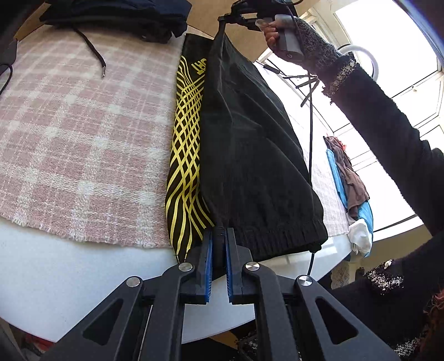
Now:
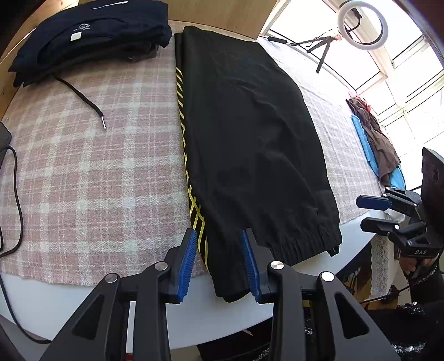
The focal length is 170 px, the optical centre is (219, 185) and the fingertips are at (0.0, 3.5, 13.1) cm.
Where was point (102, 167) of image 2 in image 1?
[86, 105]
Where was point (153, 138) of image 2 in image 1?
[144, 98]
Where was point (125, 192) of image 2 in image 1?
[100, 131]
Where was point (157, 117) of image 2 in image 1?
[153, 84]
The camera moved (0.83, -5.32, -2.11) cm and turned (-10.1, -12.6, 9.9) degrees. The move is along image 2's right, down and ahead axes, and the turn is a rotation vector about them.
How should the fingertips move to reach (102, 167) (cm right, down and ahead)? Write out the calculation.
Same point in image 1: (86, 105)
Lens distortion: too large to triangulate
Depth ≈ 13.5 cm
Right of the camera ≈ -11.3 cm
Down from the camera ≈ -1.7 cm
Offset = (right, down, depth) - fingertips = (-11.3, -1.7, 13.5) - (0.0, 3.5, 13.1) = (-11.3, -5.2, 0.4) cm
Would closing now pinch that exact spot? no
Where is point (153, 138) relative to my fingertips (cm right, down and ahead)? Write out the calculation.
Same point in image 1: (144, 98)
Lens distortion: too large to triangulate
Depth ≈ 16.4 cm
Right of the camera ≈ -6.9 cm
Down from the camera ≈ -4.9 cm
Offset = (right, down, depth) - fingertips = (-6.9, -4.9, 16.4) - (0.0, 3.5, 13.1) = (-6.9, -8.4, 3.3) cm
Would closing now pinch that exact spot? no
